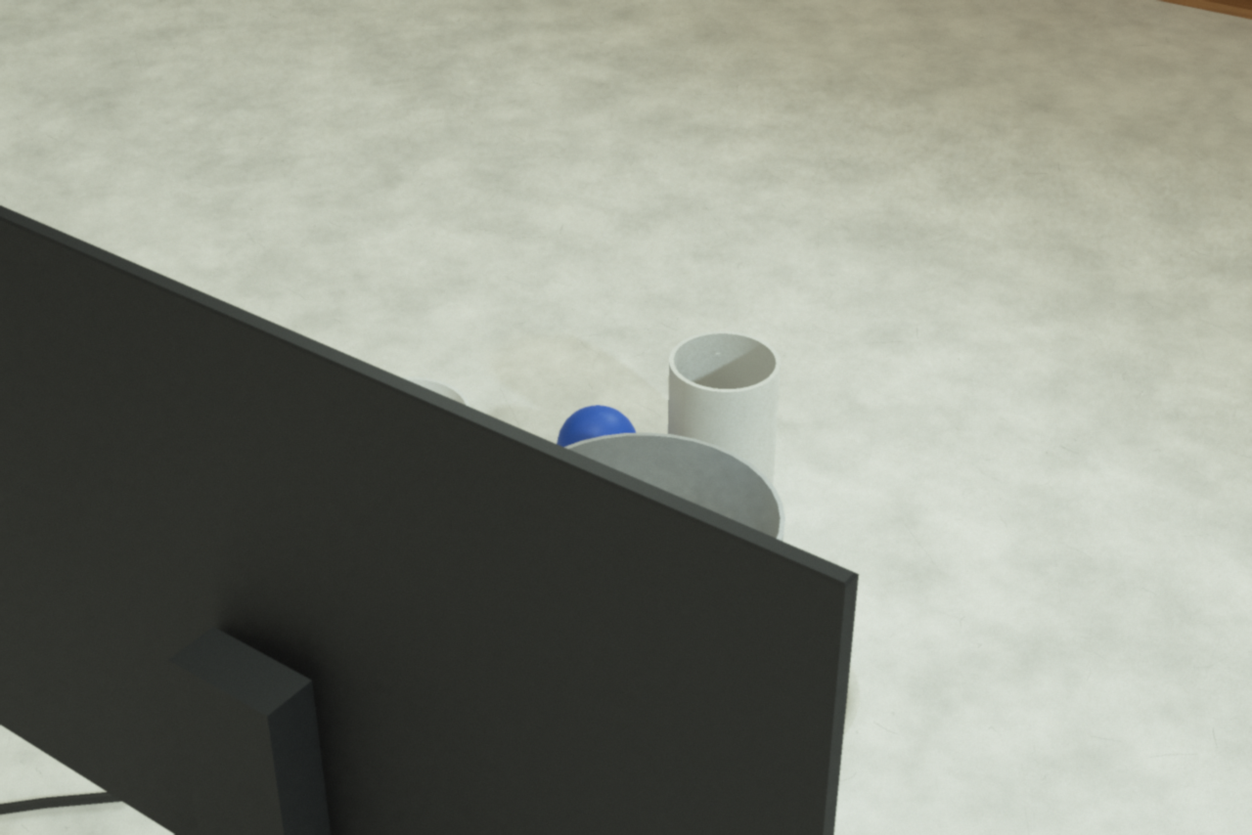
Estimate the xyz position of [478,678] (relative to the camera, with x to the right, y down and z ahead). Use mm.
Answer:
(-53, 94, 686)

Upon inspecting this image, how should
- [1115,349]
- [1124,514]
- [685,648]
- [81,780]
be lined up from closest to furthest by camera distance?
[685,648] < [81,780] < [1124,514] < [1115,349]

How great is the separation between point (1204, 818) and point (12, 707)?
64.8 cm

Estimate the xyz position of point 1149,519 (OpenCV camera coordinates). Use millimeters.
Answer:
(357, 70, 1297)

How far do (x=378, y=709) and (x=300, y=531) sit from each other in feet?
0.261

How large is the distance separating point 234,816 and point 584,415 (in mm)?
551

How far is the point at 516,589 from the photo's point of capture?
0.648 meters

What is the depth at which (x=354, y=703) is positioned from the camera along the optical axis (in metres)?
0.745

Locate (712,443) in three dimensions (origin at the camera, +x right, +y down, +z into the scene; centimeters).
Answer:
(5.8, 1.7, 126.4)

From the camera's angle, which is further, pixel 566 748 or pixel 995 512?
pixel 995 512

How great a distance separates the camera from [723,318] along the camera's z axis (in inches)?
59.40

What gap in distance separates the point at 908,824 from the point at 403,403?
542 millimetres

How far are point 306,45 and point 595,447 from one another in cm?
88.5

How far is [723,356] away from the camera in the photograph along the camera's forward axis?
1308mm

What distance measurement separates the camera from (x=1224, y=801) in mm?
1083

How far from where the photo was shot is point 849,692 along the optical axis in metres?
1.056

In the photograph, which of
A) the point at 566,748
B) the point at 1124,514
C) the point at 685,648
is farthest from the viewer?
the point at 1124,514

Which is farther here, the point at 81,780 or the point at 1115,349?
the point at 1115,349

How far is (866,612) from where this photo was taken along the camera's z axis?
1.216 metres

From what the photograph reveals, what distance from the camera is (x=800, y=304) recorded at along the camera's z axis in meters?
1.526

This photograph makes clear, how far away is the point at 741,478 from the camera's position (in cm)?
119.5

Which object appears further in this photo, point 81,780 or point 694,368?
point 694,368

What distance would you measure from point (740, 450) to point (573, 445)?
0.419ft
